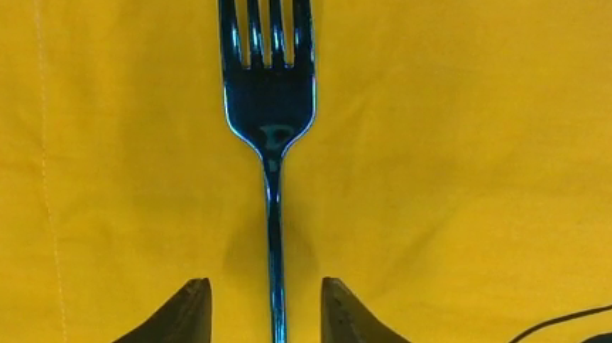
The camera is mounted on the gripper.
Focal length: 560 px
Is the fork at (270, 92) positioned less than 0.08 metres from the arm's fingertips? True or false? true
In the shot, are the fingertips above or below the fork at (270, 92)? below
